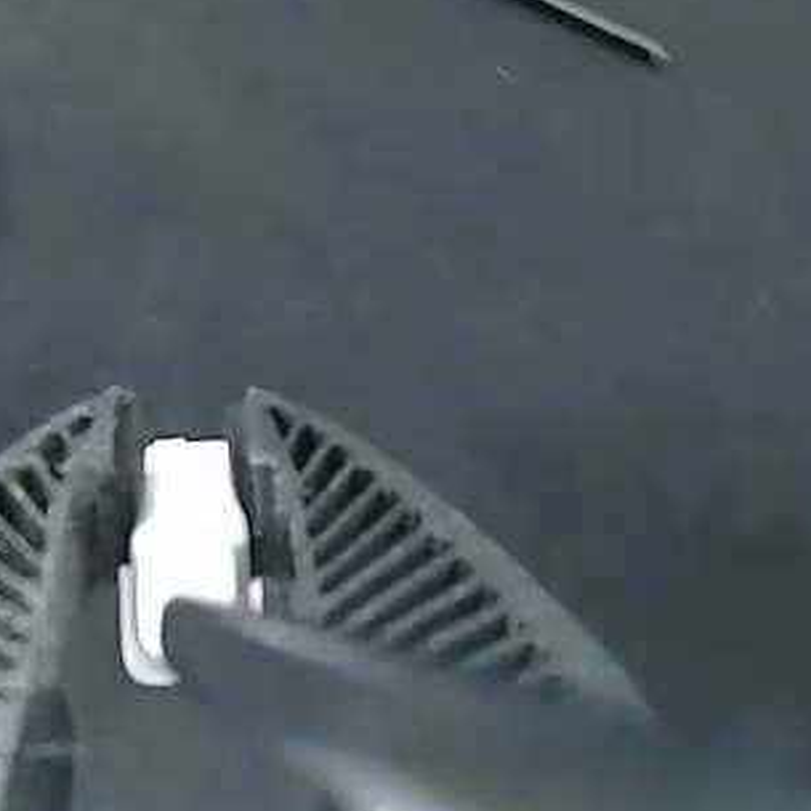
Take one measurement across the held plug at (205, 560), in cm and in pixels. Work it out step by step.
Real span ≈ 1.2 cm
Edges: (127, 564), (249, 558)
Span in pixels = √((249 − 127)² + (564 − 558)²) = 122 px
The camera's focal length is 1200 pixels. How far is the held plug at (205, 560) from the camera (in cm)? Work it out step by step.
Depth = focal length × real span ÷ span in pixels = 1200 × 1.2 ÷ 122 = 11.8 cm
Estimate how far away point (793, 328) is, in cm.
23.5
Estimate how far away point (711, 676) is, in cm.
20.7
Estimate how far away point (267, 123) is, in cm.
25.6
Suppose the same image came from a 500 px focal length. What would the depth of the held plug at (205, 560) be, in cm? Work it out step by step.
Depth = focal length × real span ÷ span in pixels = 500 × 1.2 ÷ 122 = 4.9 cm
